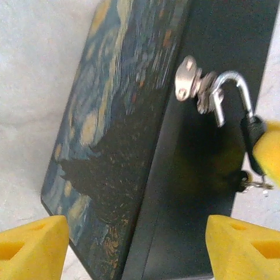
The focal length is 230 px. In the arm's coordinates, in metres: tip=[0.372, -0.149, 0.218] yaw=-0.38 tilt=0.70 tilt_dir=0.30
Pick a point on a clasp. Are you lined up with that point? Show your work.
Clasp: pixel (188, 79)
Spot straight below the gripper: (41, 167)
Error right in the image: about 0.042 m
Error up in the image: about 0.067 m
Image right, in the arm's axes = (cos(yaw), sin(yaw)) = (cos(-0.38), sin(-0.38)) = (0.929, -0.371)
Image up, in the arm's axes = (-sin(yaw), cos(yaw)) = (0.371, 0.929)
Move = error right * image right + error up * image up = 0.042 * (0.929, -0.371) + 0.067 * (0.371, 0.929) = (0.064, 0.047) m
New position = tip + move = (0.372, -0.149) + (0.064, 0.047) = (0.436, -0.102) m
Distance to move = sqrt(0.064^2 + 0.047^2) = 0.079 m
Lined up (within 0.02 m)? 0.079 >= 0.02, so no
